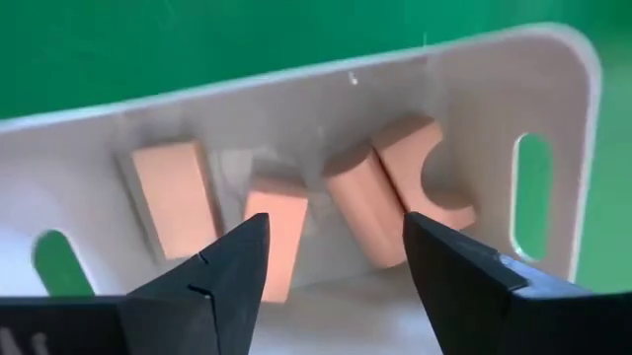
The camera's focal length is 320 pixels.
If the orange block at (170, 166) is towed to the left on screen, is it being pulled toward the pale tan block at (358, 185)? No.
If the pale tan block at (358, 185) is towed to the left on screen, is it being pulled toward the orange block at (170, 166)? Yes.
